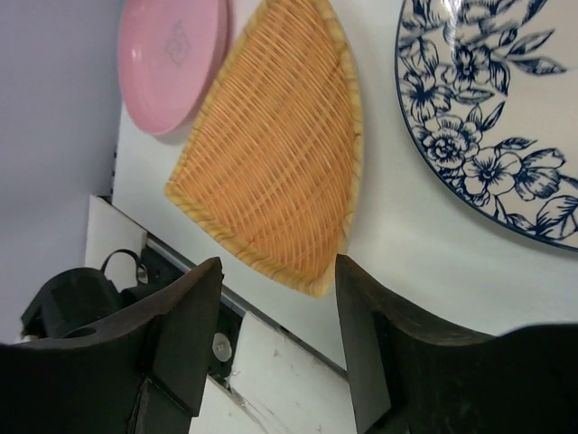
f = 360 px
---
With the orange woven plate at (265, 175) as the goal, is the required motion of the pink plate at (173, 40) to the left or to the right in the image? Right
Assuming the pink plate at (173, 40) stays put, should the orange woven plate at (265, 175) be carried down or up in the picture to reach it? Up
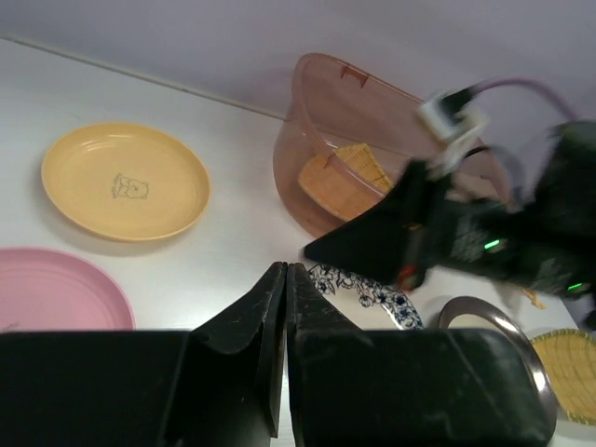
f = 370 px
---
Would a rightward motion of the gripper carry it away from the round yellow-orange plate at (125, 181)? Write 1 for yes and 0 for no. 1
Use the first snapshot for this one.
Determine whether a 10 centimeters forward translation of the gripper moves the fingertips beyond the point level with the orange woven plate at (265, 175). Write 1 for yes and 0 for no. 0
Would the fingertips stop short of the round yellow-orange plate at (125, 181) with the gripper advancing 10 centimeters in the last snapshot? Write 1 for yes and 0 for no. 1
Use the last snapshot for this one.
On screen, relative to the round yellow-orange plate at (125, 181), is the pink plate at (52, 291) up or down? Down
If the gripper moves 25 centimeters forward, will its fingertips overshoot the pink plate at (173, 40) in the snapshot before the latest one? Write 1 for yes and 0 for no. 0
